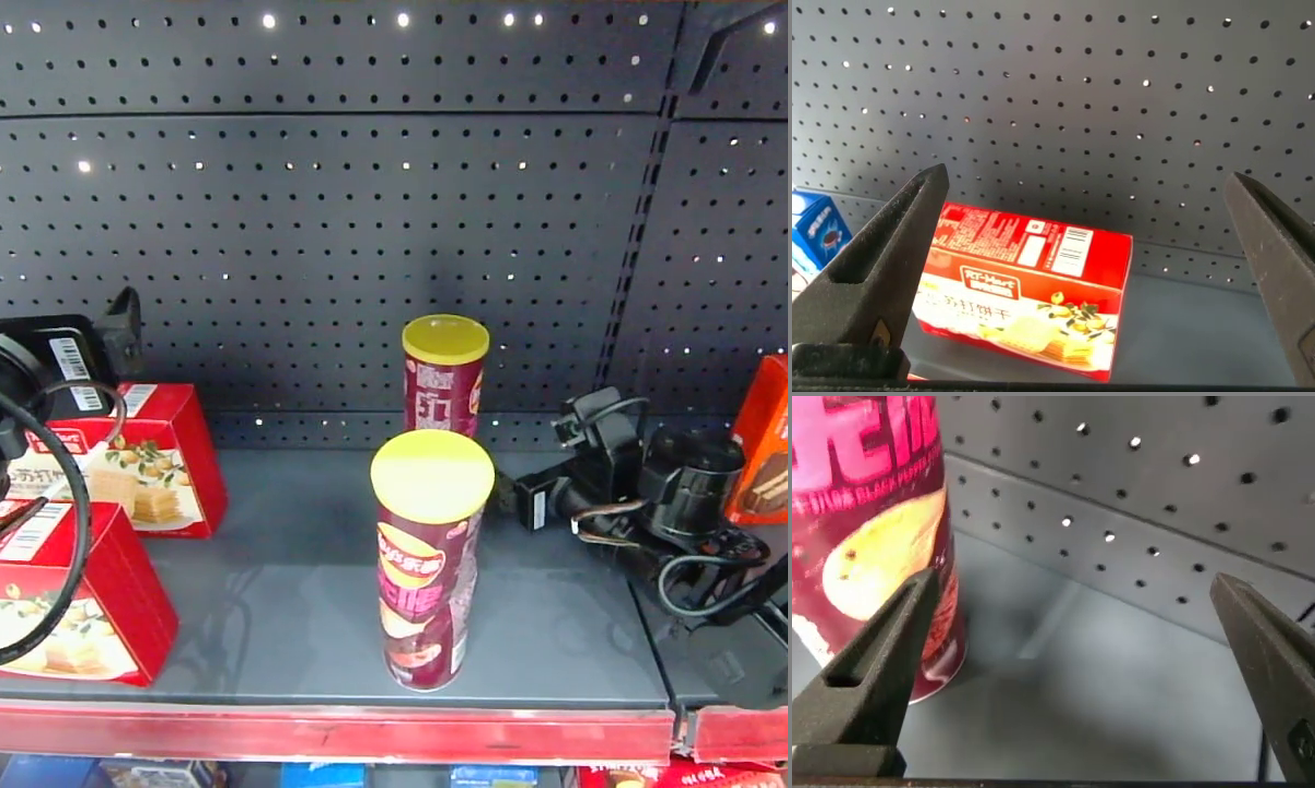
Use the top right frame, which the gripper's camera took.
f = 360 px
From where the picture was taken, the red box seen at (x=1025, y=288) is about 27.6 cm away.
In camera coordinates, the point at (x=972, y=245) has a depth of 28.5 cm.
Comparing how far the point at (x=1087, y=270) and the blue package seen at (x=813, y=227) are from the camera, the farther is the blue package seen at (x=813, y=227).
Measured in 3D, the distance from the blue package seen at (x=813, y=227) to the point at (x=834, y=322) is 33.3 cm.
Of the point at (x=845, y=333) and the point at (x=1144, y=366), the one farther from the camera is the point at (x=1144, y=366).
